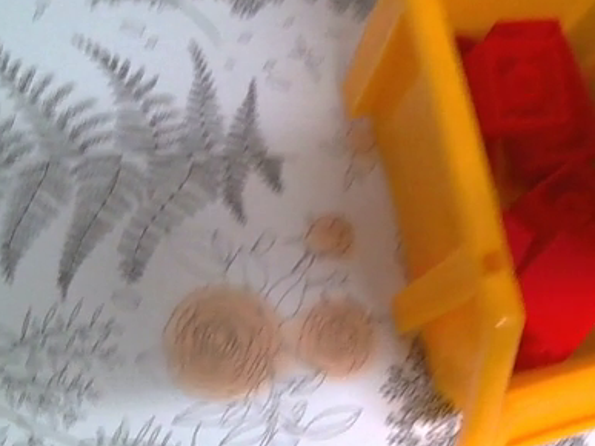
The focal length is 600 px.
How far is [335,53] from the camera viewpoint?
0.867 feet

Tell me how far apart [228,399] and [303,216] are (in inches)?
2.94

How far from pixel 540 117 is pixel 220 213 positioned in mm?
123

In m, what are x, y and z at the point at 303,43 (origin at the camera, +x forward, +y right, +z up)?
(0.263, 0.003, 0.075)

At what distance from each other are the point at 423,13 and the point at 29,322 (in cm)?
16.0

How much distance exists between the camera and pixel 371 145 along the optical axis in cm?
25.1

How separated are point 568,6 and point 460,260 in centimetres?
15.0

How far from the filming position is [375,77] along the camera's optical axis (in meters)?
0.223

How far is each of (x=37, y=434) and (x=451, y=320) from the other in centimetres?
13.7

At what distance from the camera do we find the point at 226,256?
22.4cm

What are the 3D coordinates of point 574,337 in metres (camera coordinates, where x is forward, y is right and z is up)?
(0.198, 0.097, -0.040)

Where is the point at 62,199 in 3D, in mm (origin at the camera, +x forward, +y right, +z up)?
(223, -83, 8)

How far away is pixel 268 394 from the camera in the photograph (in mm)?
209

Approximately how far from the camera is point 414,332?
0.733 feet

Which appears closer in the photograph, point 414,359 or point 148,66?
point 414,359

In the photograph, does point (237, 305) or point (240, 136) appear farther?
point (240, 136)

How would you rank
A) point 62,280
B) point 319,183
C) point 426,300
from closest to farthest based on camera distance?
point 426,300 → point 62,280 → point 319,183

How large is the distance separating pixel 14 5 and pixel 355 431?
0.675 feet

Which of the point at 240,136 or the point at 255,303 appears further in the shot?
the point at 240,136

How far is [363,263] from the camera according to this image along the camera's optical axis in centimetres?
23.2

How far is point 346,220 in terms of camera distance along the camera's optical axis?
0.778 ft

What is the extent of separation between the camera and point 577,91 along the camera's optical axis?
0.778 ft

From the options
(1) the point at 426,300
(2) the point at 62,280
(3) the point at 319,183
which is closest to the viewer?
(1) the point at 426,300
